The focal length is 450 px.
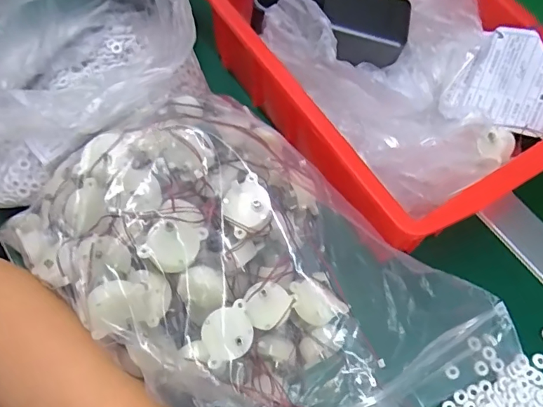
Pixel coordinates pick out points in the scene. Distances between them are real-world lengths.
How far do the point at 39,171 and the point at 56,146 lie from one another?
2.9 cm

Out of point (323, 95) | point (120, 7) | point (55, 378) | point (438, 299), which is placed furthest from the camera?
point (120, 7)

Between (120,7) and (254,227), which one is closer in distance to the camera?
(254,227)

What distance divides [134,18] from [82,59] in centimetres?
5.9

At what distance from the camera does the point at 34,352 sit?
10.53 inches

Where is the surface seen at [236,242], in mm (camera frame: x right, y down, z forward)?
(-24, 27, 305)

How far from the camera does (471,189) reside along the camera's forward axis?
12.26 inches

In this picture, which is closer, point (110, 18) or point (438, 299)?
point (438, 299)

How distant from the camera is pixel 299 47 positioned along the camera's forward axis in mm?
348

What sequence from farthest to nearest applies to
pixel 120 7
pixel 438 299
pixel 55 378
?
1. pixel 120 7
2. pixel 438 299
3. pixel 55 378

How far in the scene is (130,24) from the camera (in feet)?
1.362

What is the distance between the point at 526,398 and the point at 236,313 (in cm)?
22.2

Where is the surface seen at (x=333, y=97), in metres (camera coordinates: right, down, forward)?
(0.046, -0.078, 0.355)

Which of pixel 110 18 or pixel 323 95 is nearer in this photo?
pixel 323 95

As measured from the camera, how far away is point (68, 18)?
392mm

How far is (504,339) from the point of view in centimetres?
28.3

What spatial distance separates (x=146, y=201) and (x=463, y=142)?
22.1 cm

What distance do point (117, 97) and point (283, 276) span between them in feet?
0.546

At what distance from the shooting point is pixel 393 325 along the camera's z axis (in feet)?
1.070

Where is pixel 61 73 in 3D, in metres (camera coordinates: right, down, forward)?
(-0.179, -0.109, 0.391)

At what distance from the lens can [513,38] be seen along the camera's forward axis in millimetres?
376

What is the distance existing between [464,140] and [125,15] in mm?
300

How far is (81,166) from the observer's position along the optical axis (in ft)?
0.977
